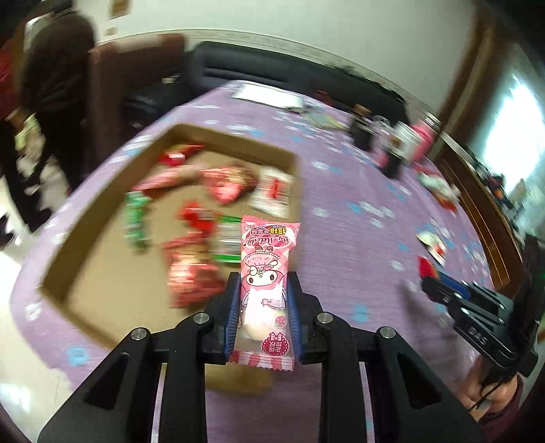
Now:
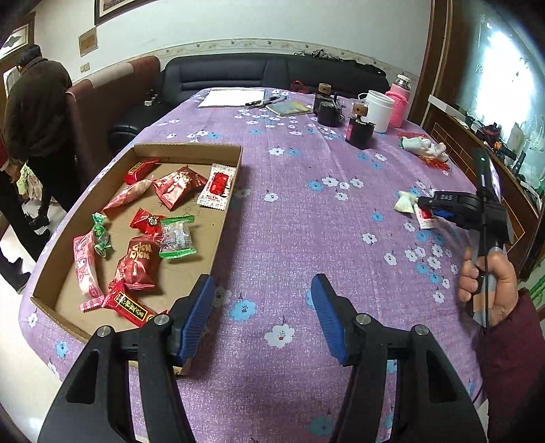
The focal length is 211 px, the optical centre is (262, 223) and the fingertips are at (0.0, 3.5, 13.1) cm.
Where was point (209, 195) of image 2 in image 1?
[264, 198]
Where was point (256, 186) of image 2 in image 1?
[305, 198]
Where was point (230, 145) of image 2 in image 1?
[282, 149]
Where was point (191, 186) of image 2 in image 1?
[244, 185]
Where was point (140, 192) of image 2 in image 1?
[184, 179]
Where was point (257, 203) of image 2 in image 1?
[307, 215]
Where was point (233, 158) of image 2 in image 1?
[285, 164]
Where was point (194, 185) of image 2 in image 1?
[248, 184]
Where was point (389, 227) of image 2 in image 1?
[411, 258]
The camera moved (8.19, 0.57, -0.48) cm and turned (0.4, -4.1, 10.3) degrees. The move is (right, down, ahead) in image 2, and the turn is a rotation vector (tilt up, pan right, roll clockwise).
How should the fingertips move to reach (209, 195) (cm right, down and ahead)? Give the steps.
Same point in image 1: (264, 198)
Lens distortion: small
Without the rotation = (264, 198) rotated by (-0.4, 4.1, -10.3) degrees = (275, 198)
Shift in x = 275 - 209 = 66 px
Pixels from centre = 275 - 262 = 13 px
Depth = (focal length * move right - pixels from centre * move ahead) / shift = (211 * 8.19 - 13 * (-0.48)) / 66 = (1728.09 - (-6.24)) / 66 = 1734.33 / 66 = 26.3 cm
Right of the camera ≈ -6.8 cm
Down from the camera ≈ -3.7 cm
Offset = (right, down, depth) - fingertips = (-6.8, -3.7, 26.3) - (0.0, 3.5, 13.1) = (-6.8, -7.2, 13.2) cm
Between the fingers? no
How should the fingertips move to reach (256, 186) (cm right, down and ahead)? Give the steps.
Same point in image 1: (305, 198)
Lens distortion: small
Without the rotation = (305, 198) rotated by (-0.4, 4.1, -10.3) degrees = (316, 190)
Shift in x = 316 - 256 = 60 px
Pixels from centre = 316 - 262 = 54 px
Depth = (focal length * move right - pixels from centre * move ahead) / shift = (211 * 8.19 - 54 * (-0.48)) / 60 = (1728.09 - (-25.92)) / 60 = 1754.01 / 60 = 29.2 cm
Right of the camera = (x - centre x) * depth / focal length = (256 - 262) * 29.2 / 211 = -0.8 cm
Down from the camera = (y - centre y) * depth / focal length = (186 - 223) * 29.2 / 211 = -5.1 cm
Offset = (right, down, depth) - fingertips = (-0.8, -5.1, 29.2) - (0.0, 3.5, 13.1) = (-0.8, -8.6, 16.1) cm
Between the fingers? no
